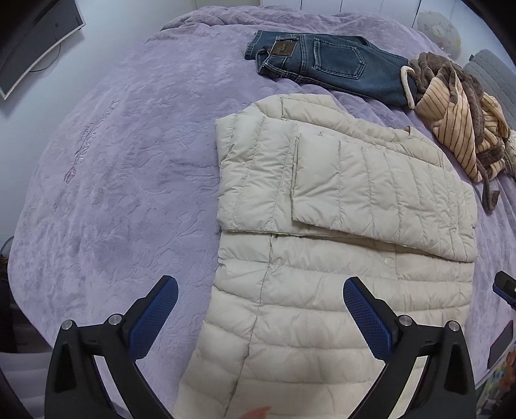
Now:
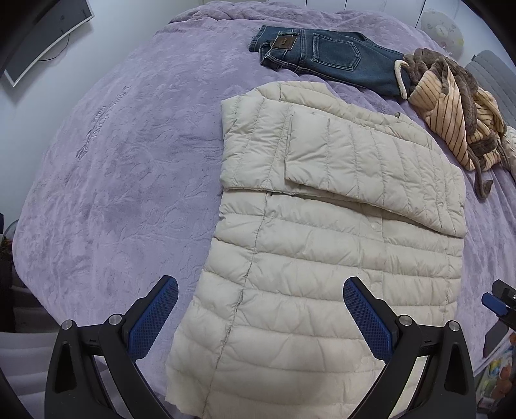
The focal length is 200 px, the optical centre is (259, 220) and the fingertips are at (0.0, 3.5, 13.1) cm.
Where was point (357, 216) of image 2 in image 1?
[370, 254]
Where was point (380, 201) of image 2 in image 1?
[395, 238]
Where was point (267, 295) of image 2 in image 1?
[275, 348]
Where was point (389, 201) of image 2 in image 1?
[404, 237]
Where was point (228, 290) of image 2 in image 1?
[233, 344]
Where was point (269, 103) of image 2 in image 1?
[271, 123]
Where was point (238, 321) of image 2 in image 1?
[244, 374]
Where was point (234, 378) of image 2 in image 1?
out of view
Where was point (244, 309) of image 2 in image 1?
[251, 363]
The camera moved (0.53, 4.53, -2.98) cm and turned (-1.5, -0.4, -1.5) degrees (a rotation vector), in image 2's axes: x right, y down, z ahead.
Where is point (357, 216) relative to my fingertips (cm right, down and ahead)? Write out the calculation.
In image 1: (370, 254)
Lens distortion: too large to triangulate
Estimated depth ≈ 24.5 cm
Right of the camera ≈ 13.1 cm
Down from the camera ≈ -0.5 cm
From the fingertips = (right, down, depth) − fingertips = (13.1, -0.5, 24.5) − (0.0, 3.5, 13.1) = (13.1, -4.0, 11.4) cm
If I closed now, would that point be between the fingertips? no
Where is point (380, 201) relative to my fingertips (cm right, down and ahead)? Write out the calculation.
In image 1: (395, 238)
Lens distortion: too large to triangulate
Estimated depth ≈ 23.5 cm
Right of the camera ≈ 16.4 cm
Down from the camera ≈ -2.5 cm
From the fingertips = (right, down, depth) − fingertips = (16.4, -2.5, 23.5) − (0.0, 3.5, 13.1) = (16.4, -6.0, 10.4) cm
If I closed now, would that point be between the fingertips? no
